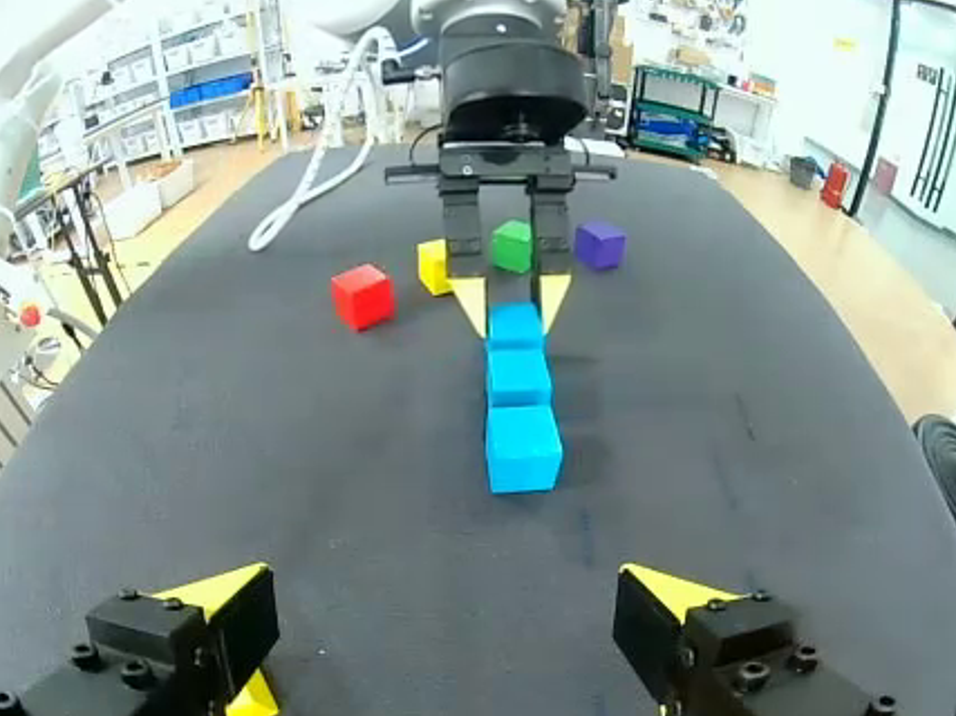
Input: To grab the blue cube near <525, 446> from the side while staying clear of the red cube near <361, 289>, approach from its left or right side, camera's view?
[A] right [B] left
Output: [A] right
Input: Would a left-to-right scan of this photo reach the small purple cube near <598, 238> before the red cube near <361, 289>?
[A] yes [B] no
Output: [B] no
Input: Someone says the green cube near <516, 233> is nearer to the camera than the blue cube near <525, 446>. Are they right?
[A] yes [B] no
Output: [B] no
